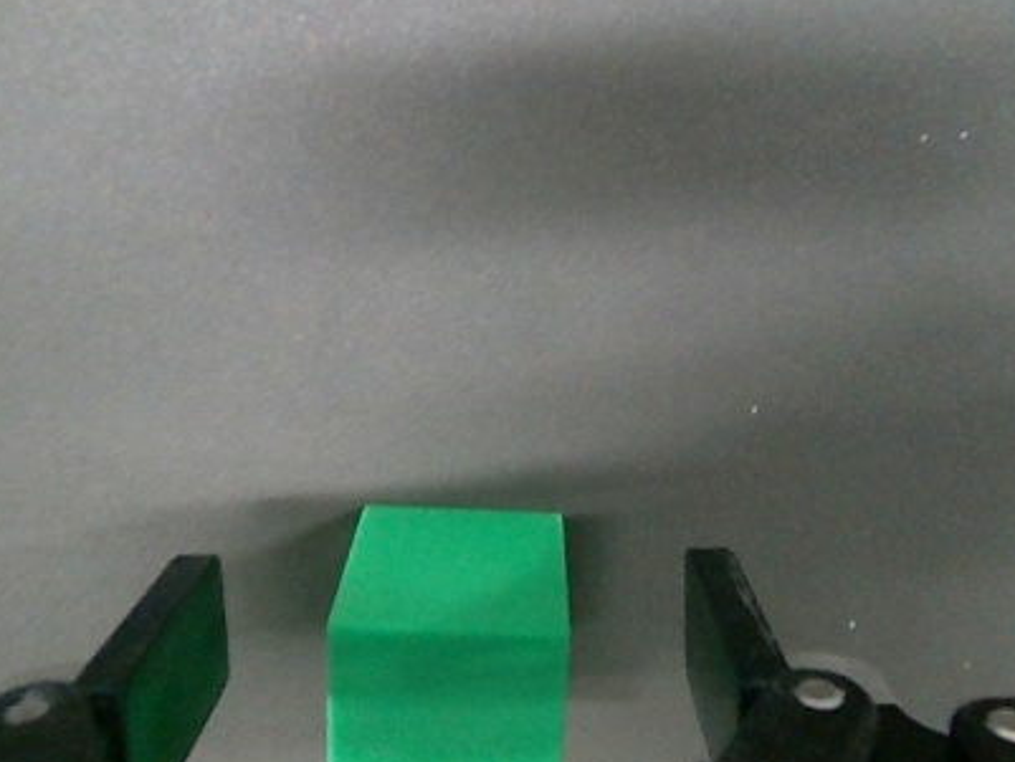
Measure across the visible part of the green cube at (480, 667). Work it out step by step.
Real size ≈ 3.5 cm
Edge pixels: (328, 662), (569, 670)
Size in the image = √((569 − 328)² + (670 − 662)²) = 241 px
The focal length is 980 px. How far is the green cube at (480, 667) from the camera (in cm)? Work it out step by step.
Depth = focal length × real size / size in the image = 980 × 3.5 / 241 = 14.2 cm
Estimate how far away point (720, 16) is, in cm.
14.8
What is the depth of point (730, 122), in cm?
15.2
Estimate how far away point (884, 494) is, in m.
0.17
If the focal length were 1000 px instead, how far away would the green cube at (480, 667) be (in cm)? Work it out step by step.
Depth = focal length × real size / size in the image = 1000 × 3.5 / 241 = 14.5 cm
